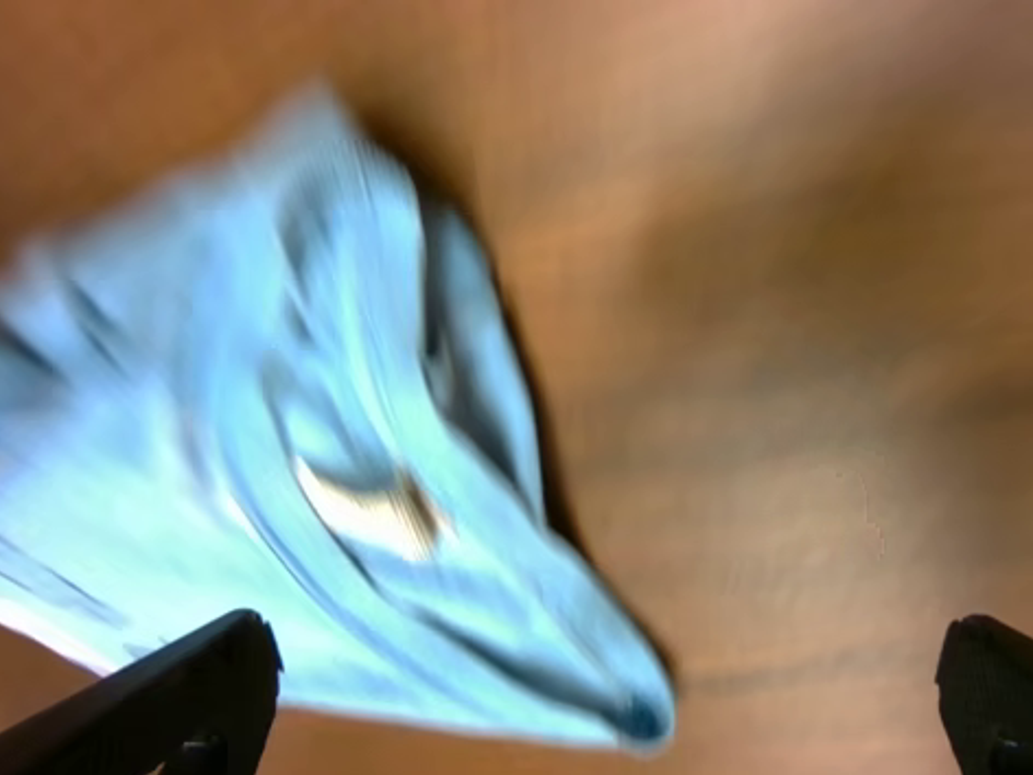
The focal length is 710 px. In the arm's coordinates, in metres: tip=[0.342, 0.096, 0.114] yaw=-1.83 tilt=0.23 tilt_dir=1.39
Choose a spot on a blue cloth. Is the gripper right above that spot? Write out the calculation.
Blue cloth: pixel (235, 340)
Going straight down, the gripper lands at: (708, 334)
Offset right in the picture ≈ -0.147 m
Offset up in the picture ≈ -0.010 m
Picture right, in the arm's axes = (cos(yaw), sin(yaw)) = (cos(-1.83), sin(-1.83)) = (-0.256, -0.967)
Picture up, in the arm's axes = (-sin(yaw), cos(yaw)) = (0.967, -0.256)
Move = offset right × picture right + offset up × picture up = -0.147 × (-0.256, -0.967) + (-0.010) × (0.967, -0.256) = (0.028, 0.145) m
Target = tip + move = (0.342, 0.096) + (0.028, 0.145) = (0.370, 0.241) m
Distance to move = √(0.028² + 0.145²) = 0.148 m
Lined up (within 0.02 m)? 0.148 ≥ 0.02, so no
